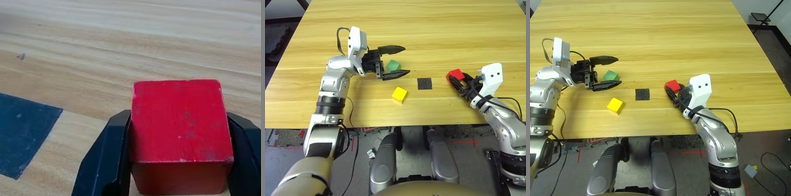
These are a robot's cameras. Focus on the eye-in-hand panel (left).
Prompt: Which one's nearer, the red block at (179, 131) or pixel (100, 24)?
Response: The red block at (179, 131).

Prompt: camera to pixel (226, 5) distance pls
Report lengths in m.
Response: 0.211 meters.

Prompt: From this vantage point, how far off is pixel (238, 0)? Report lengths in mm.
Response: 212 millimeters.

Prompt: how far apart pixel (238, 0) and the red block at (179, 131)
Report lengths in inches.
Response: 6.2 inches.

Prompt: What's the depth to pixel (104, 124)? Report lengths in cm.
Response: 16.3 centimeters.

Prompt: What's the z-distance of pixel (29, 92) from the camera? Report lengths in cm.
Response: 19.7 centimeters.

